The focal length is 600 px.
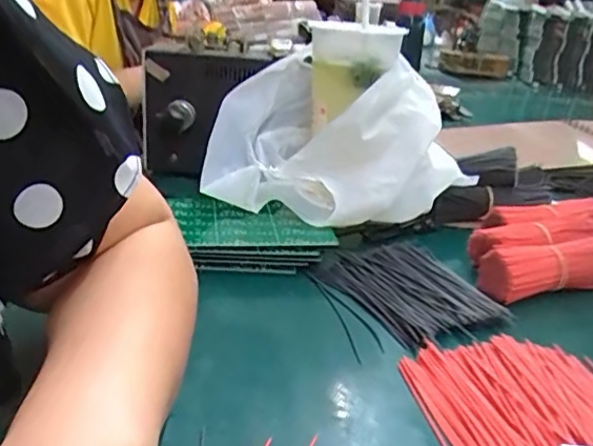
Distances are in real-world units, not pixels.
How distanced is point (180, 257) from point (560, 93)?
1.192 m

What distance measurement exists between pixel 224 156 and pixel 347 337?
0.208 m

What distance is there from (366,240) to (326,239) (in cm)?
6.4

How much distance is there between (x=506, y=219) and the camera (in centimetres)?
53.2

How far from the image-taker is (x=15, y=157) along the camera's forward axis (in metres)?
0.242

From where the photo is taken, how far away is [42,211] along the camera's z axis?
0.842ft

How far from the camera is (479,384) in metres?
0.342

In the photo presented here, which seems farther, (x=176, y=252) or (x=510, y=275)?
(x=510, y=275)

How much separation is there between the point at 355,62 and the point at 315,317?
0.707ft

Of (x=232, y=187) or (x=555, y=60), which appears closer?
(x=232, y=187)

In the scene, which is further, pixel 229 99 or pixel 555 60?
pixel 555 60

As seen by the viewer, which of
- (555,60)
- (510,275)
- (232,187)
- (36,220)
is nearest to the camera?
(36,220)

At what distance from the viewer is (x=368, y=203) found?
1.582 ft

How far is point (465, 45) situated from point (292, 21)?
2.179ft

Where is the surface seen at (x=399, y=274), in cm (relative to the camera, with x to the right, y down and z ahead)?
(7.9, 3.9, 46.0)

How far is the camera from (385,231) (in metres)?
0.533

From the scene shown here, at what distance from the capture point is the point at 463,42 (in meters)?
1.859

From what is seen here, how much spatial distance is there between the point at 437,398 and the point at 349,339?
0.245 feet

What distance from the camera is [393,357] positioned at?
37.4cm

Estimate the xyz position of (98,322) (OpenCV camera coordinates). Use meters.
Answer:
(-0.085, 0.042, 0.255)

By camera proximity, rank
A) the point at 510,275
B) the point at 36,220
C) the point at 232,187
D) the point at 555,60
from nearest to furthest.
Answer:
the point at 36,220 → the point at 510,275 → the point at 232,187 → the point at 555,60

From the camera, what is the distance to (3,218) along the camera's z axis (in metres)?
0.248

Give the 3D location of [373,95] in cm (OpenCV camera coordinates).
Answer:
(6.4, -10.7, 49.9)
